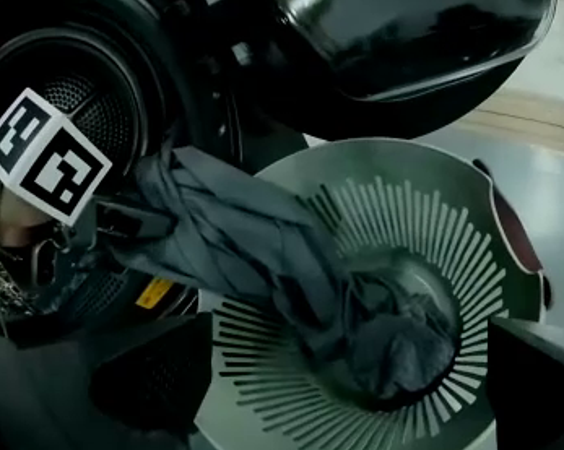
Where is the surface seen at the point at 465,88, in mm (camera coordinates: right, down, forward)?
(259, -202, 257)

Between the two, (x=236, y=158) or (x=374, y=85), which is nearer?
(x=374, y=85)

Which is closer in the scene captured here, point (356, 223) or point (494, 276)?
point (494, 276)

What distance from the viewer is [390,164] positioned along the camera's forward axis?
0.265m

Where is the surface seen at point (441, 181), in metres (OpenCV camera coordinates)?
(0.169, -0.046, 0.222)

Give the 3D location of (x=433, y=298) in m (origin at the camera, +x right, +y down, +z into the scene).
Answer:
(0.262, 0.138, 0.375)

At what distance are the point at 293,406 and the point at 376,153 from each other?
0.332 meters

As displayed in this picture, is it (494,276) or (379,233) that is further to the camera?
(379,233)

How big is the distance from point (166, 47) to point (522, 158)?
0.733 metres

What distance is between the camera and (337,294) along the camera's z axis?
340 mm

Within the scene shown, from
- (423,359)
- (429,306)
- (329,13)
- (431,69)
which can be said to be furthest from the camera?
(429,306)

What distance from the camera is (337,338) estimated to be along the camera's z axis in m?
0.348

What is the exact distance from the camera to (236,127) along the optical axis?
1.014 ft

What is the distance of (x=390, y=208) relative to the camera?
33.0 centimetres

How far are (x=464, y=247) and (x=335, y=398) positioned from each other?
304mm

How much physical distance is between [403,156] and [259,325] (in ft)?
1.037

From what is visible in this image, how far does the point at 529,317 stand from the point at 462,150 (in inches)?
22.05

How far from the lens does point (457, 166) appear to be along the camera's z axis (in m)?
0.187

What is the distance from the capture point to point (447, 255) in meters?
0.296

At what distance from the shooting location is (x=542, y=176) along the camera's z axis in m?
0.349

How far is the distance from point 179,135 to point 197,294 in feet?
0.701

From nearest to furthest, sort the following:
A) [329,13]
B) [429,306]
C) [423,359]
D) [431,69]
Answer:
1. [329,13]
2. [431,69]
3. [423,359]
4. [429,306]

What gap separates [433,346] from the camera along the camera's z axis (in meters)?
0.290
